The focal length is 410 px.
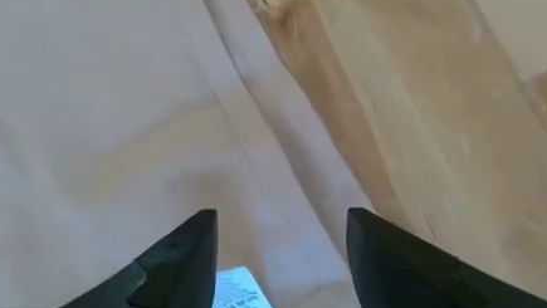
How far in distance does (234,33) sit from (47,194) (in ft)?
0.349

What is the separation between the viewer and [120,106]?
17.3cm

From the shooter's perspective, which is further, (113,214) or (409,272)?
(113,214)

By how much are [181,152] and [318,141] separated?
0.058 m

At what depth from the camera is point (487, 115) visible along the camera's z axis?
0.180 metres

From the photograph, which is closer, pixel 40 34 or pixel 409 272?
pixel 409 272

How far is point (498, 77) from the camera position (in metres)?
0.184

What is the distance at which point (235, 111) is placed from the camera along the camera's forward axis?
6.90 inches

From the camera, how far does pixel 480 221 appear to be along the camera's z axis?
0.170m

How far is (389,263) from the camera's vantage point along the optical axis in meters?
0.084

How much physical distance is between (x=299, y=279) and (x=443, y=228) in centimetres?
6.2

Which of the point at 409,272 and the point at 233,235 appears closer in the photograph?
the point at 409,272

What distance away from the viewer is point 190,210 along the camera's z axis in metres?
0.165

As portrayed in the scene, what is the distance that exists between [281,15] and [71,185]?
11.8 centimetres

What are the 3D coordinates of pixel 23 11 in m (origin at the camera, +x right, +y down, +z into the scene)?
(-0.115, -0.066, 0.180)

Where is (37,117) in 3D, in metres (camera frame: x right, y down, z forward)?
(-0.103, -0.016, 0.170)

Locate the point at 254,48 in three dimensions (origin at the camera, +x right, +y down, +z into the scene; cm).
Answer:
(-0.9, -4.7, 18.2)

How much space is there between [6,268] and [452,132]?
0.192 metres

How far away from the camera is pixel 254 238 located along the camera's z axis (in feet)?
0.539

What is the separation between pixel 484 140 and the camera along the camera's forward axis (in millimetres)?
177

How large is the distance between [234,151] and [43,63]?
0.095 m
